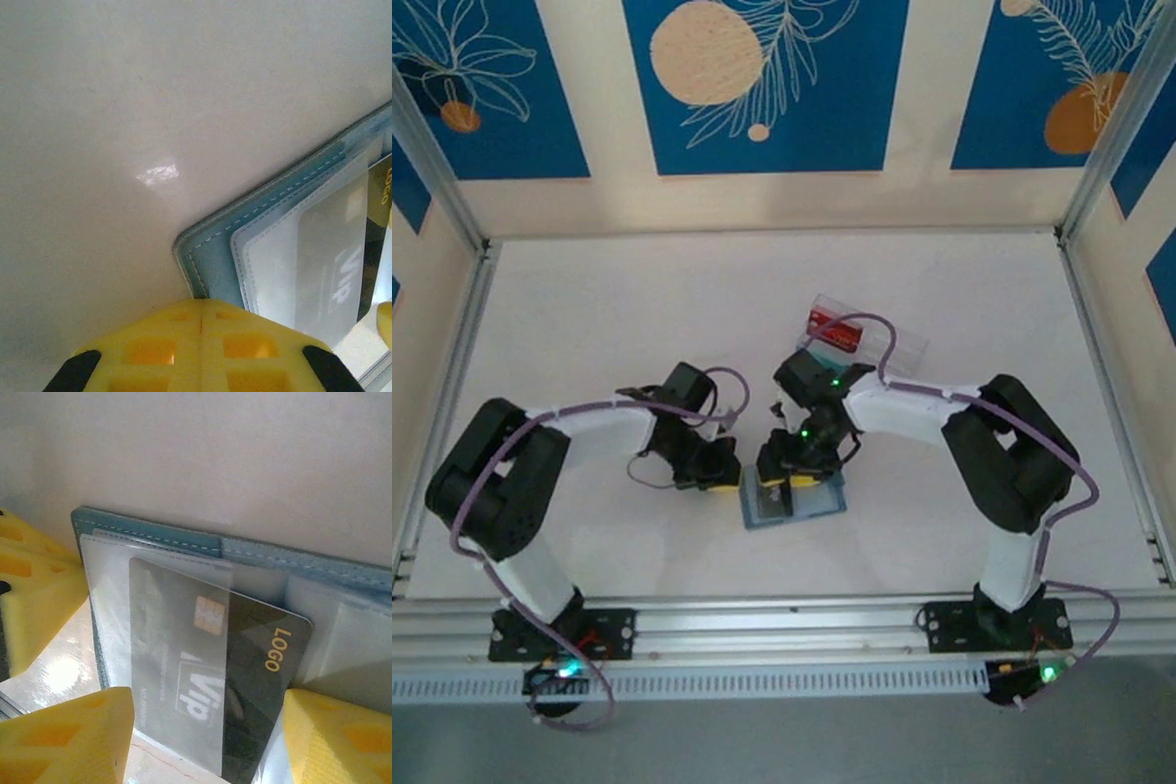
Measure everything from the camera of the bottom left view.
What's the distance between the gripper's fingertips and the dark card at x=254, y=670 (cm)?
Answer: 1.7 cm.
